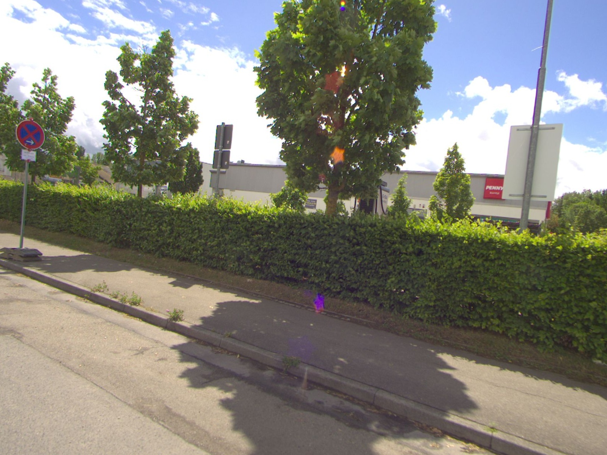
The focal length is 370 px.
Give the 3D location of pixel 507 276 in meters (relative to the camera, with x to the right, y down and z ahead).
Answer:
(2.96, 0.68, 5.33)

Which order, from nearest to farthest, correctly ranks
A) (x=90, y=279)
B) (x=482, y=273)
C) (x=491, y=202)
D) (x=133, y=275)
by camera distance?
(x=482, y=273), (x=90, y=279), (x=133, y=275), (x=491, y=202)

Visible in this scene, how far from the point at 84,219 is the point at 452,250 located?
11100 mm

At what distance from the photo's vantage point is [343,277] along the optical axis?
6.96 metres

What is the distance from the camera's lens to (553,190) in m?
5.90

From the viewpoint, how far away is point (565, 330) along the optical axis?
494 centimetres

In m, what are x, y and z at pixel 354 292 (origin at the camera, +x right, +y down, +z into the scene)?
(0.96, 1.18, 7.07)

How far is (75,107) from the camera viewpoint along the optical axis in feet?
51.8

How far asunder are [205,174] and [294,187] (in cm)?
6222

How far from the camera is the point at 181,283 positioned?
7.78 metres

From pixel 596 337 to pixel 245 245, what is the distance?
20.1ft

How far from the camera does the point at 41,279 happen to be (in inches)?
275

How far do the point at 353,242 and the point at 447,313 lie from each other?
6.48ft

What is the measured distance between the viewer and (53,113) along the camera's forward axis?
14.6 metres

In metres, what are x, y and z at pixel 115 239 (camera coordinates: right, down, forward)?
(-5.45, 0.33, 11.05)

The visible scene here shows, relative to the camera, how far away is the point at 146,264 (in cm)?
943

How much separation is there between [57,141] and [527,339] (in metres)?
16.4

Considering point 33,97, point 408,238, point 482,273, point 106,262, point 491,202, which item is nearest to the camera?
point 482,273

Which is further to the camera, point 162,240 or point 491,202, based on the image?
point 491,202

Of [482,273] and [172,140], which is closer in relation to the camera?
[482,273]

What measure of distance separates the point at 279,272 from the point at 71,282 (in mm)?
3759

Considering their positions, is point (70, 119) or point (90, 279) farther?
point (70, 119)

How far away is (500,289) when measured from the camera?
542 cm
